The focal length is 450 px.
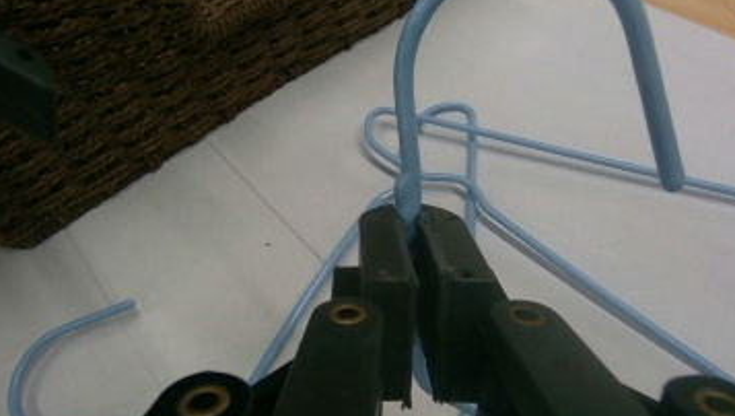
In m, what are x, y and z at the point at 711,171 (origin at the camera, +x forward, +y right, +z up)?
(0.238, 0.183, 0.019)

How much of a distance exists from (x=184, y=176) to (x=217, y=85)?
56 mm

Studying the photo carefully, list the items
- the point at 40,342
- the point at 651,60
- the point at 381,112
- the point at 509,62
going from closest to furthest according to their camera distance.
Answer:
the point at 651,60 → the point at 40,342 → the point at 381,112 → the point at 509,62

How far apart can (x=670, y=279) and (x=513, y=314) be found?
0.18m

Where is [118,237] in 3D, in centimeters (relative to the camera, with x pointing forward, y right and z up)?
(23.7, -13.3, -1.6)

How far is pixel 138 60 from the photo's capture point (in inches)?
8.65

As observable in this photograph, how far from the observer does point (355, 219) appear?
23.5 centimetres

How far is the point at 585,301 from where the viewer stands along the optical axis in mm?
203

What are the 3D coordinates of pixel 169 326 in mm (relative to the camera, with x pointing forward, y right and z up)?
(207, -93, -56)

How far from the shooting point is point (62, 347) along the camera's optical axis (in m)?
0.20

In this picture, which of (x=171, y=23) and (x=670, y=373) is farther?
(x=171, y=23)

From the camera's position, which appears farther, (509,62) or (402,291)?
(509,62)

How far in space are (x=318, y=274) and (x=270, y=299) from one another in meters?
0.03

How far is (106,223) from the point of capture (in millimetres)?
243

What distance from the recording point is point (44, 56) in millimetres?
189

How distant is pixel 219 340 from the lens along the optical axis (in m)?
0.20

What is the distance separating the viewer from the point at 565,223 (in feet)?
0.74

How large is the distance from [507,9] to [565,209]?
176mm

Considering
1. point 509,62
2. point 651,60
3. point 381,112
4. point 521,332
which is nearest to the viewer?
point 521,332

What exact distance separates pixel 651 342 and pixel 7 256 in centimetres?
31.9

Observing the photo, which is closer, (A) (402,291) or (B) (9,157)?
(A) (402,291)

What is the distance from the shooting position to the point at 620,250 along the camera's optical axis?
216 millimetres

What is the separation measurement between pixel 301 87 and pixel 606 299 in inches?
8.46
